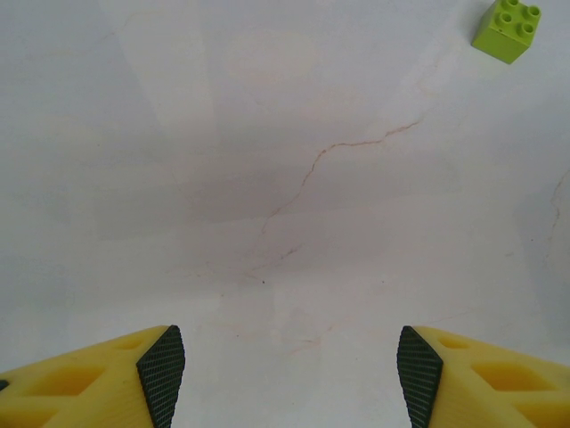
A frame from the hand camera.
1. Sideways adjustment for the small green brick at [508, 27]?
right by 0.147m
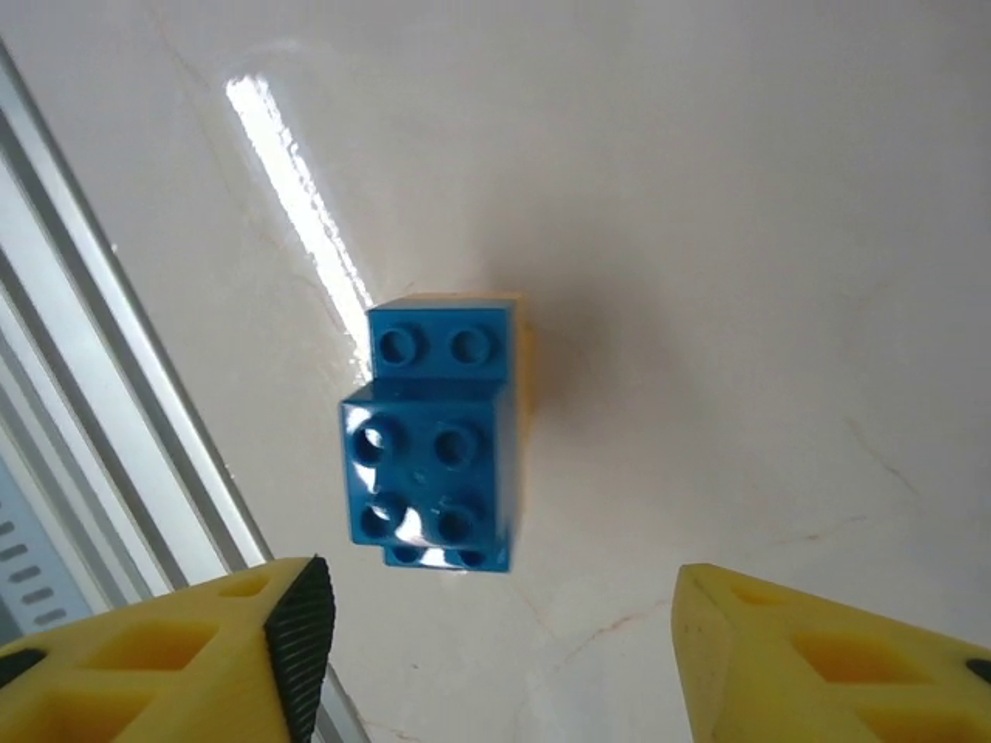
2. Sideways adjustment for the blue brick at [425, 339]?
left by 0.017m
